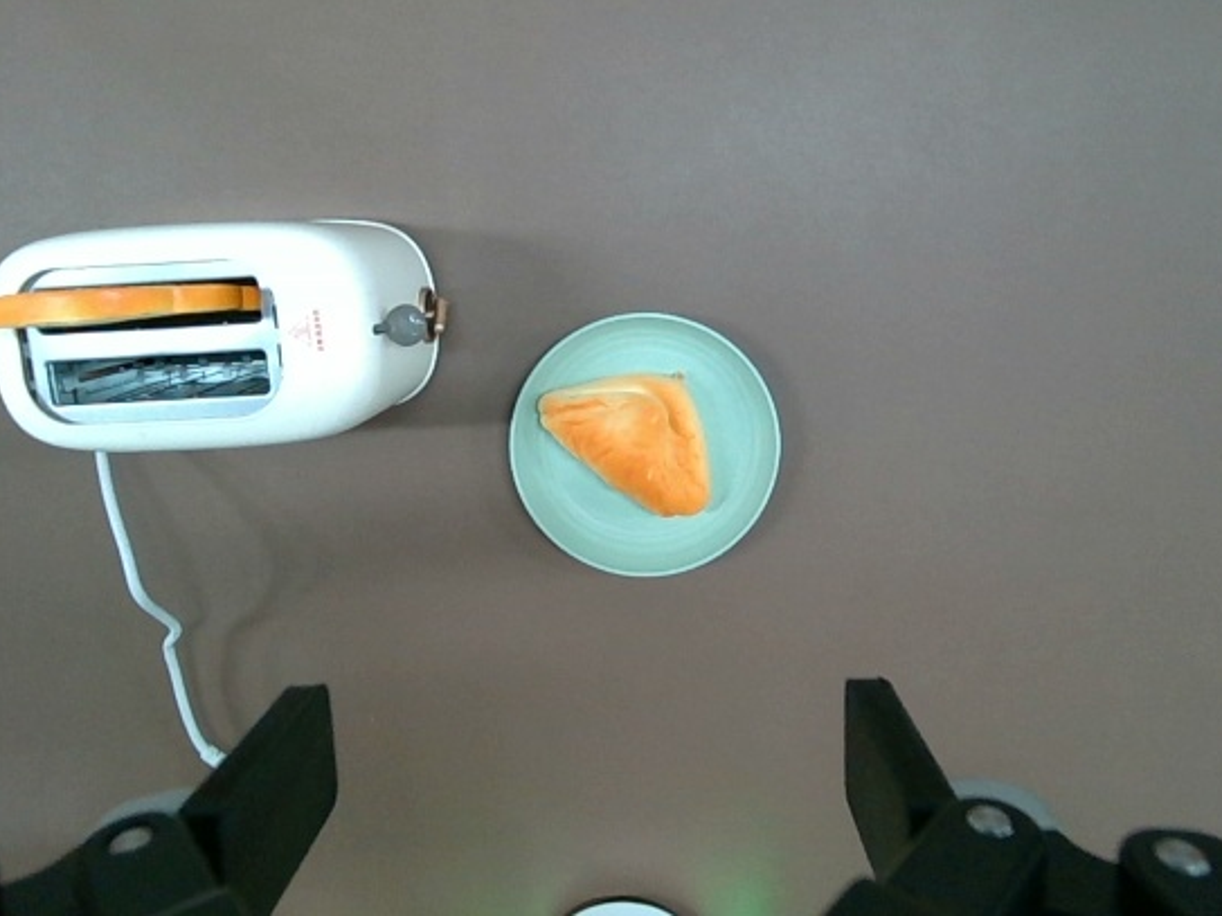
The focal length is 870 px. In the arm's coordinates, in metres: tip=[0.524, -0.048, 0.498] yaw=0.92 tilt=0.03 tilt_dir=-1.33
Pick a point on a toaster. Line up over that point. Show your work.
Toaster: at (223, 331)
Spot straight below the gripper: (652, 350)
Offset right in the picture ≈ -0.241 m
Offset up in the picture ≈ 0.034 m
Picture right, in the arm's axes = (cos(yaw), sin(yaw)) = (cos(0.92), sin(0.92)) = (0.606, 0.796)
Picture up, in the arm's axes = (-sin(yaw), cos(yaw)) = (-0.796, 0.606)
Move = offset right × picture right + offset up × picture up = -0.241 × (0.606, 0.796) + 0.034 × (-0.796, 0.606) = (-0.173, -0.171) m
Goal = tip + move = (0.524, -0.048) + (-0.173, -0.171) = (0.351, -0.219) m
Length of the move = √((-0.173)² + (-0.171)²) = 0.243 m
Lined up to begin with (within 0.02 m)? 0.243 ≥ 0.02, so no
